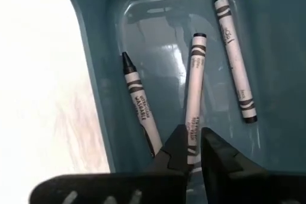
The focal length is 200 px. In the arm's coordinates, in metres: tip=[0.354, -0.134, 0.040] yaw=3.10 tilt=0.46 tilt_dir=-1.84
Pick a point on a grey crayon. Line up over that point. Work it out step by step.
Grey crayon: at (193, 99)
Going straight down, the gripper lands at: (190, 133)
Offset right in the image ≈ 0.000 m
Offset up in the image ≈ 0.021 m
Image right, in the arm's axes = (cos(yaw), sin(yaw)) = (cos(3.10), sin(3.10)) = (-0.999, 0.042)
Image up, in the arm's axes = (-sin(yaw), cos(yaw)) = (-0.042, -0.999)
Move = offset right * image right + offset up * image up = 0.000 * (-0.999, 0.042) + 0.021 * (-0.042, -0.999) = (-0.001, -0.021) m
Target = tip + move = (0.354, -0.134) + (-0.001, -0.021) = (0.353, -0.155) m
Distance to move = sqrt((-0.001)^2 + (-0.021)^2) = 0.021 m
Lined up to begin with (within 0.02 m)? 0.021 >= 0.02, so no
